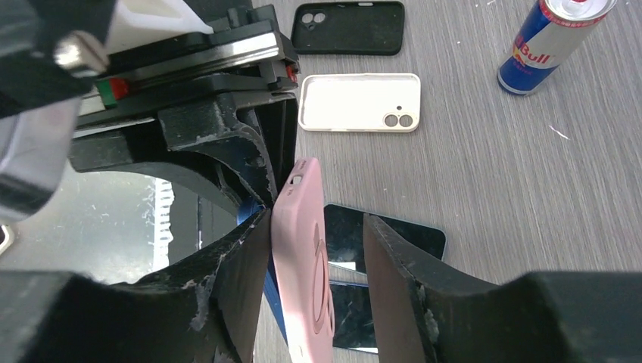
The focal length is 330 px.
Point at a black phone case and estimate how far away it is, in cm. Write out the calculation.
Pixel: (359, 29)
Edges: (293, 28), (403, 28)
Span in pixels = 403 - 293 = 110 px
True span: about 15.1 cm
Depth = focal length * true span / span in pixels = 330 * 15.1 / 110 = 45.3 cm
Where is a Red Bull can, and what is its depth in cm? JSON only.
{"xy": [562, 20], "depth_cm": 26.1}
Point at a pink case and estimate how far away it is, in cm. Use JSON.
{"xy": [300, 252], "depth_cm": 15.0}
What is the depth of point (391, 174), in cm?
39.5
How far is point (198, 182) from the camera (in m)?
0.141
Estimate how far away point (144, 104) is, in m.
0.092
